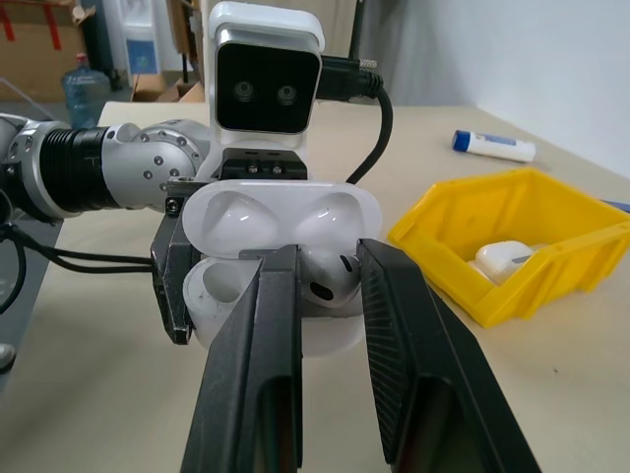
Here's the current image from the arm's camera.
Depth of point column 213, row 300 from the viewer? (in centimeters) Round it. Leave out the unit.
11
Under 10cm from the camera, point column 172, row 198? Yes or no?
No
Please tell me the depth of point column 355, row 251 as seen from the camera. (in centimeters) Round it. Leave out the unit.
11
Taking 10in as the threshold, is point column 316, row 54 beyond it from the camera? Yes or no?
No
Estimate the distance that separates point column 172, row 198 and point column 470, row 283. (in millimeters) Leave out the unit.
253
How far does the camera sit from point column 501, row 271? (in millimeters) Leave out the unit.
337
